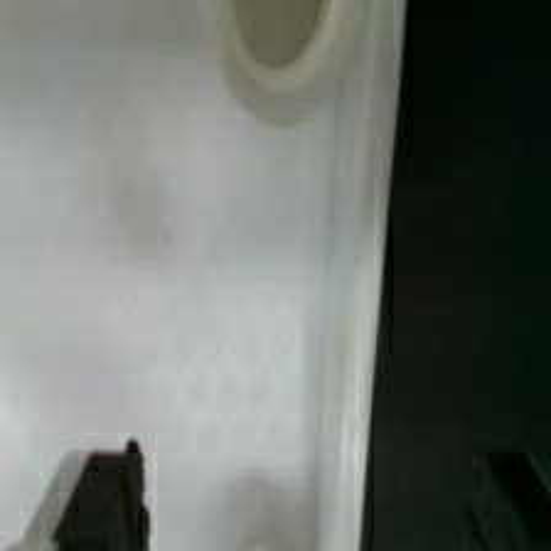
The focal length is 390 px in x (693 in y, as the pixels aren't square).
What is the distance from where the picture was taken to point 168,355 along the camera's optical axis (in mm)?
127

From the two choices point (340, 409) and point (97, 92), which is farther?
point (340, 409)

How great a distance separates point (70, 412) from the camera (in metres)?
0.127

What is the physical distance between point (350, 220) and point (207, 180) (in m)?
0.045

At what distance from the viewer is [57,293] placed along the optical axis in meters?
0.120

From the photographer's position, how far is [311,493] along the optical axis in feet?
0.468

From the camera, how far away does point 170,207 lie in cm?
11.7

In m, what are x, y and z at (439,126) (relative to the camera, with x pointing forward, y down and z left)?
(0.120, -0.025, -0.049)

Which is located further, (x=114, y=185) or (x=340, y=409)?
(x=340, y=409)

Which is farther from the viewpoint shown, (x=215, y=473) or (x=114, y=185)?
(x=215, y=473)

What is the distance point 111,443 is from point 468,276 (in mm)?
124

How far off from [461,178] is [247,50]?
7.1 cm

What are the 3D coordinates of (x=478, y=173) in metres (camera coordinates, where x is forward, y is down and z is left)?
(0.124, -0.017, -0.063)

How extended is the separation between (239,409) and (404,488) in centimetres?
6.5

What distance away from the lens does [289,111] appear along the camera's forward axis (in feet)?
0.375

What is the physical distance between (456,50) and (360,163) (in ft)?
0.109

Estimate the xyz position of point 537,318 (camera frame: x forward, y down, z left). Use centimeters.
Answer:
(13.6, 0.9, -9.0)

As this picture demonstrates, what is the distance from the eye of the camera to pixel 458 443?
5.67 inches

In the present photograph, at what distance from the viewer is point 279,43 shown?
4.33 inches

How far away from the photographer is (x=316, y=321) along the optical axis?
129 mm

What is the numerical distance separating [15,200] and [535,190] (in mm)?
160
